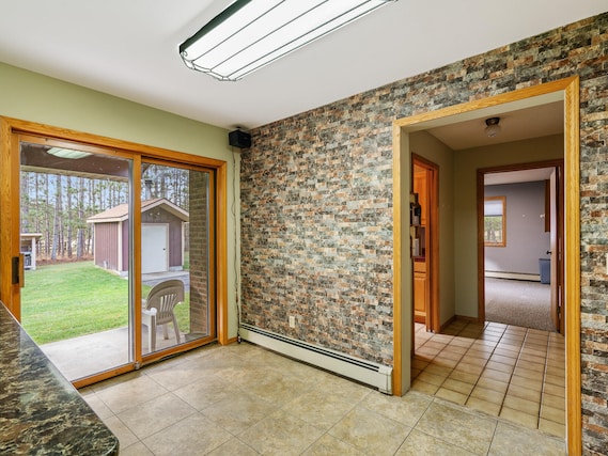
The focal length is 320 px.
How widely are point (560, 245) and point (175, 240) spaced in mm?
4408

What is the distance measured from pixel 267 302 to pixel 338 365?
40.9 inches

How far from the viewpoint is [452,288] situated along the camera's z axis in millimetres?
4676

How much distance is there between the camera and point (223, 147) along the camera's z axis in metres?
3.64

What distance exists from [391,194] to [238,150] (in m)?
2.03

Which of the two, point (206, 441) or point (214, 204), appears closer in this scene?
point (206, 441)

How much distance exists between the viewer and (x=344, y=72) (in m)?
2.37

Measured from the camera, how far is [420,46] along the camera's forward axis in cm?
207

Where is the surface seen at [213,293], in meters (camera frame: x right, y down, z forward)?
(-1.08, 0.77, 3.68)

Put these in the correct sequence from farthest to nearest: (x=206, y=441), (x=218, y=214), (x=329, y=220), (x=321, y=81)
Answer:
1. (x=218, y=214)
2. (x=329, y=220)
3. (x=321, y=81)
4. (x=206, y=441)

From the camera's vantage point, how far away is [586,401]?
1.87 metres

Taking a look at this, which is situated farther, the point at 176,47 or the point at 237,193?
the point at 237,193

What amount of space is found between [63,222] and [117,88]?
1.22 meters

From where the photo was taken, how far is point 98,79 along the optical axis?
7.85ft

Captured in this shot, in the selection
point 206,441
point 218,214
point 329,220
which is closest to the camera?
point 206,441

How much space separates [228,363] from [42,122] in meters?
2.60

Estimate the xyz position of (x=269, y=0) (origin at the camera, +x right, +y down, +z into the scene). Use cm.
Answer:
(-17, -109, 151)

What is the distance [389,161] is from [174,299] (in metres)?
2.57

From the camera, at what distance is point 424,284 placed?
4.28m

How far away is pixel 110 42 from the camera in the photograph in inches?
76.0

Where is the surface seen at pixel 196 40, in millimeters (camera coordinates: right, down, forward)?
(-622, -1080, 1788)

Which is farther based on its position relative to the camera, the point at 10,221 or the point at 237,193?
the point at 237,193

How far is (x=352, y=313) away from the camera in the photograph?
2.83 m
